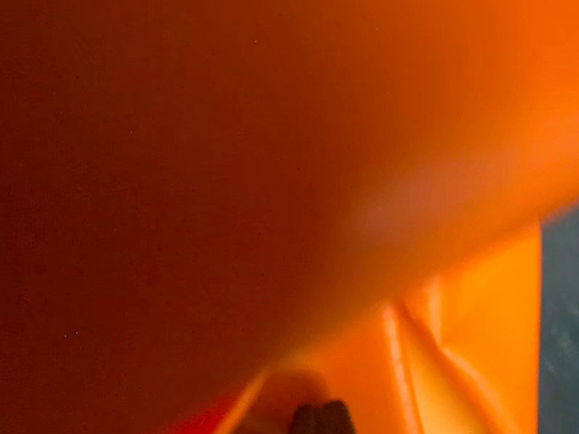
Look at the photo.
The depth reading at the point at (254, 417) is 9.4cm.
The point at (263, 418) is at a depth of 9.4cm.
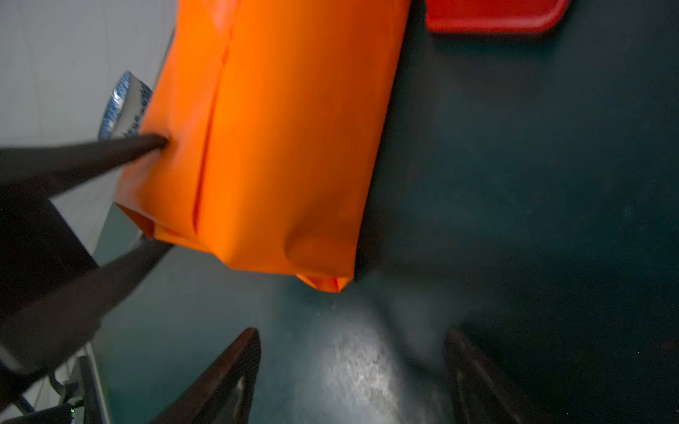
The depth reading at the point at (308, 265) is 10.1cm.
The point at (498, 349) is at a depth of 9.2cm.
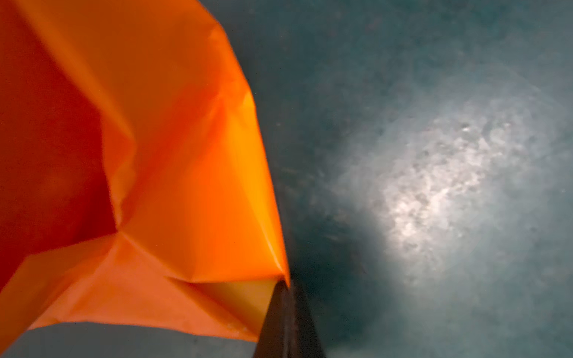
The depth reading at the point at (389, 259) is 9.2cm.
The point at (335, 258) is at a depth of 9.4cm.
